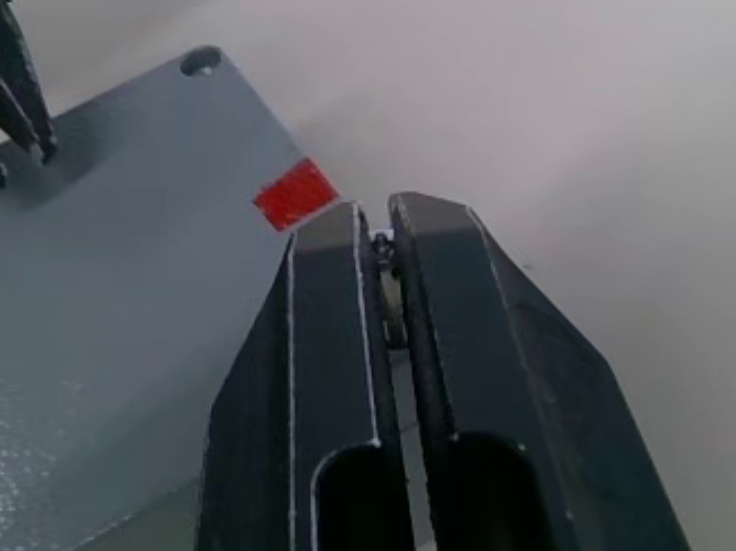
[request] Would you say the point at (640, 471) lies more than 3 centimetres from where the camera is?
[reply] yes
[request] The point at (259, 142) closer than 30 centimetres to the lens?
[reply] yes
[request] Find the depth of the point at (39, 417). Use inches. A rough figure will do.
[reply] 4
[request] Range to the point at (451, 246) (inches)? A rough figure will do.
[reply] 3
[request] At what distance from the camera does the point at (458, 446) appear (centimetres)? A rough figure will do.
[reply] 7
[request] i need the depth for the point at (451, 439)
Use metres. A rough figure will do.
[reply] 0.07
